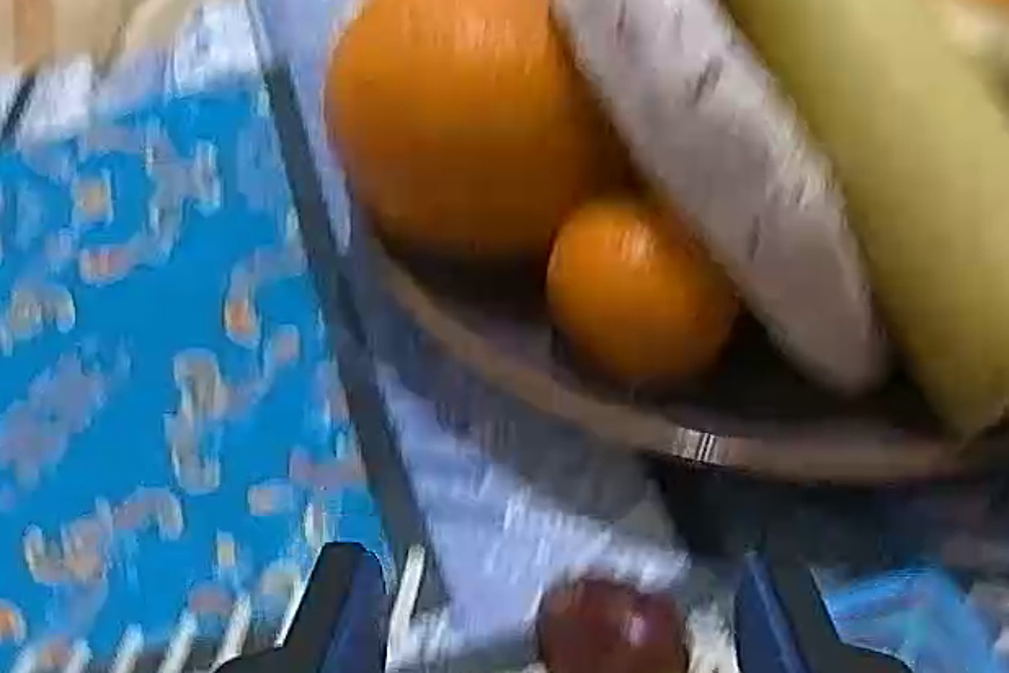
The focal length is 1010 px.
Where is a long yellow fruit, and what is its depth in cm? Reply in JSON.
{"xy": [991, 289], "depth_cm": 14.0}
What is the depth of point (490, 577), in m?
0.162
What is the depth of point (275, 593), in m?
0.159
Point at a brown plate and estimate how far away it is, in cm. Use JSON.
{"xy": [756, 415], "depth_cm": 16.4}
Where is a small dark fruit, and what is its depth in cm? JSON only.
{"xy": [611, 644], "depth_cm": 13.7}
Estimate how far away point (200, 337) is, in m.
0.198
